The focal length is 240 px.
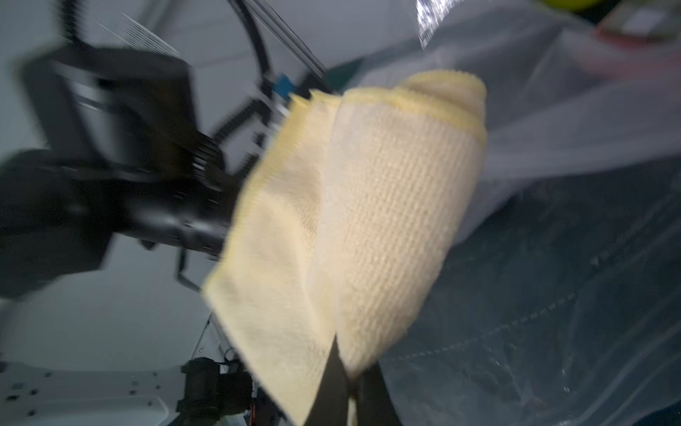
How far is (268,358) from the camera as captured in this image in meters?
0.125

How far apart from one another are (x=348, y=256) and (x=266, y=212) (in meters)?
0.077

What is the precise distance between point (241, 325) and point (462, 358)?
25.9cm

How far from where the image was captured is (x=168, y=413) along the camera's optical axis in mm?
326

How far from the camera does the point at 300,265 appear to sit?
0.132m

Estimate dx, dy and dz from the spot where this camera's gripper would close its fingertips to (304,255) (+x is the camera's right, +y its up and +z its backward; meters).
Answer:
(-0.021, 0.027, -0.037)

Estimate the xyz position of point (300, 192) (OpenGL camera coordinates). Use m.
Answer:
(-0.025, 0.010, -0.142)

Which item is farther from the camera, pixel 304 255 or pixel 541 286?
pixel 541 286

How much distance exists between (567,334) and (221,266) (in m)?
0.311

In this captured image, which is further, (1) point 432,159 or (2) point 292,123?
(2) point 292,123

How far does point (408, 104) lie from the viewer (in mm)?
81

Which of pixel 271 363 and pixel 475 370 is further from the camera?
pixel 475 370

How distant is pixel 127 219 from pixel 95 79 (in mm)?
82

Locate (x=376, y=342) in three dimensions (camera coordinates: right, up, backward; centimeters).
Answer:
(1.1, -3.9, -7.6)

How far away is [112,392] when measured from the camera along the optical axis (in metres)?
0.293

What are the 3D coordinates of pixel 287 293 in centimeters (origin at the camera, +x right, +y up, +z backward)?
(-3.0, -4.2, -13.1)

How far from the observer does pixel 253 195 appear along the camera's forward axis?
147 millimetres

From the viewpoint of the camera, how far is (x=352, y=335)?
7.7cm

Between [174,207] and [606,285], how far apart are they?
0.371 metres

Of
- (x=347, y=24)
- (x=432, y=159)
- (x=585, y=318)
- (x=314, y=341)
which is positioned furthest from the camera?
(x=347, y=24)

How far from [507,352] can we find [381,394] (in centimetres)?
26.5

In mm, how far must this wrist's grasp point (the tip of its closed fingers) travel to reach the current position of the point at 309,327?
27

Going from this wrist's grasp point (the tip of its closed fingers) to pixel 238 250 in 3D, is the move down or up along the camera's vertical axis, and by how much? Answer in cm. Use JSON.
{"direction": "up", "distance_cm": 2.8}

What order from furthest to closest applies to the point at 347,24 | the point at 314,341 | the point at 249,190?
the point at 347,24
the point at 249,190
the point at 314,341

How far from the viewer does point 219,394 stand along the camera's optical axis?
0.392 metres

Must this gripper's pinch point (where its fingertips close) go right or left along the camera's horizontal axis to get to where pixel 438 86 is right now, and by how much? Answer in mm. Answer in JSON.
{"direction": "right", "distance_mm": 35}

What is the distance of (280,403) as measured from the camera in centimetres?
11.1
